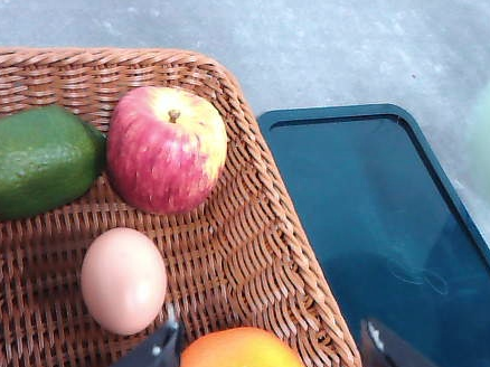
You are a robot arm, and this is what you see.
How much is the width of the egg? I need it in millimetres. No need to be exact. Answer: 43
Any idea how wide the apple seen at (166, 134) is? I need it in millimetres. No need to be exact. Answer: 67
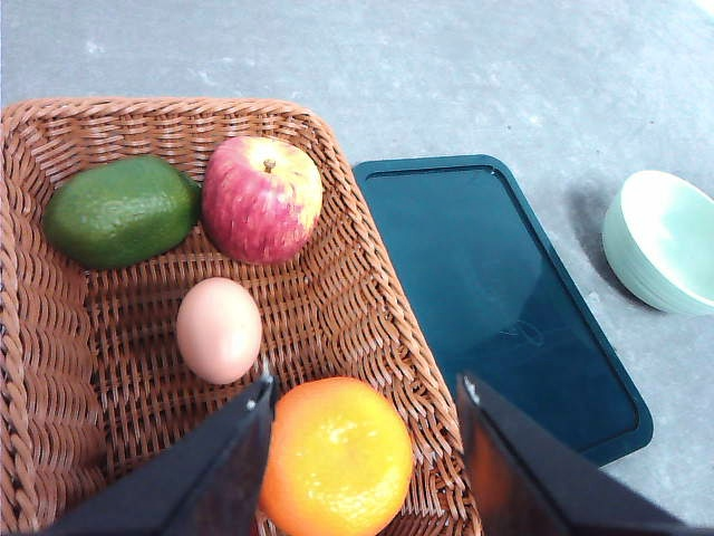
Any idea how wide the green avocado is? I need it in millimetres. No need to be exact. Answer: 55
